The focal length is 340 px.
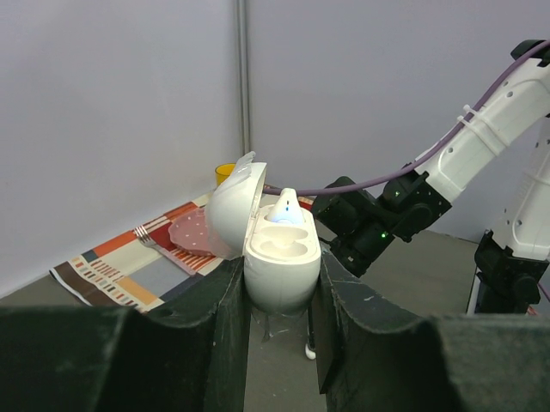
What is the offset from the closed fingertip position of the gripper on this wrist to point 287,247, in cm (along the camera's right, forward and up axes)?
(0.2, -4.0, 0.6)

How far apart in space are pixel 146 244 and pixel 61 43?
0.42m

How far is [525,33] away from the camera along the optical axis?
62.6 centimetres

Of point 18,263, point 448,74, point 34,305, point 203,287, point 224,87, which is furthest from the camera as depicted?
point 224,87

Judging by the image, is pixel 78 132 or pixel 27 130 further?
pixel 78 132

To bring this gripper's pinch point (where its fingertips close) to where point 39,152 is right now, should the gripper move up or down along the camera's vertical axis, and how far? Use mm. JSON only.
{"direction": "up", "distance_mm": 121}

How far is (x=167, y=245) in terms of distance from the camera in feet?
2.42

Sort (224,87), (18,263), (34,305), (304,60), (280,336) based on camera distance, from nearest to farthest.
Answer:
(280,336) → (34,305) → (18,263) → (304,60) → (224,87)

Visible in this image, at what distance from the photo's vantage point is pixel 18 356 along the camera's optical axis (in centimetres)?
3.1

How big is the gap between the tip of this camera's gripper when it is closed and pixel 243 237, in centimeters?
4.4

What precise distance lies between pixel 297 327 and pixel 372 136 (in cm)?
54.0

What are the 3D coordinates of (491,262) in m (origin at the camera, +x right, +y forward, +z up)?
(0.314, 0.492, -0.083)

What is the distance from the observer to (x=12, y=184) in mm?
600

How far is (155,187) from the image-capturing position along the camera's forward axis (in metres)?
0.87

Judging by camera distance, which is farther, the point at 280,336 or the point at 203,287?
the point at 280,336

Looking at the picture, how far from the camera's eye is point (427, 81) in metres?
0.75

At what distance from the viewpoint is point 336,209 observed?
0.45 metres

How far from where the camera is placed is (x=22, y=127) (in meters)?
0.59

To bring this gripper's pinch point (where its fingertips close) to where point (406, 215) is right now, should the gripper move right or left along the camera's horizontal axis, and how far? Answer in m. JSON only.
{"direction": "right", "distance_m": 0.161}

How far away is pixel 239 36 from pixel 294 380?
2.926 ft

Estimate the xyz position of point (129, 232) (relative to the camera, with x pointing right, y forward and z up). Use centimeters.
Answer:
(-35.1, 78.3, -6.0)

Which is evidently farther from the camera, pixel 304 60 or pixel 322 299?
pixel 304 60

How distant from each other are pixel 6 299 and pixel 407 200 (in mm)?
701

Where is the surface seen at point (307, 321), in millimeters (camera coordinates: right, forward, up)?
(46, 559, -192)

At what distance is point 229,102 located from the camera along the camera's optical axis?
1013 mm

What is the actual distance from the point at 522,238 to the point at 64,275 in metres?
0.78

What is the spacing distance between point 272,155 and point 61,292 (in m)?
0.68
